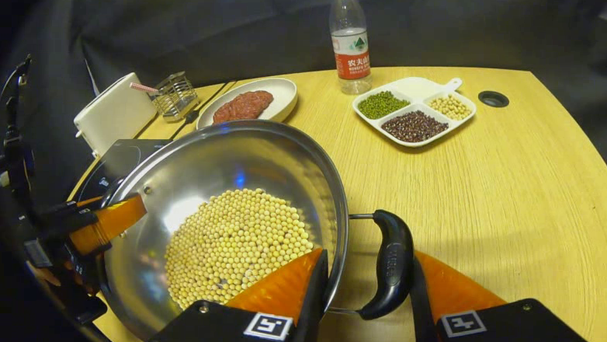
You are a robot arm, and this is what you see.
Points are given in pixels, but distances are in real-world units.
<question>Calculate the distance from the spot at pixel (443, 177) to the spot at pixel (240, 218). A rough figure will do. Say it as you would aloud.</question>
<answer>Nine inches.</answer>
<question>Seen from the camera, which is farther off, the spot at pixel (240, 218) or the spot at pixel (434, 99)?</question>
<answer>The spot at pixel (434, 99).</answer>
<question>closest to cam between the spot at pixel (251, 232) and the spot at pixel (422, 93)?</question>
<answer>The spot at pixel (251, 232).</answer>
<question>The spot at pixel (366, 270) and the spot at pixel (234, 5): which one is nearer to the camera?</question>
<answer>The spot at pixel (366, 270).</answer>
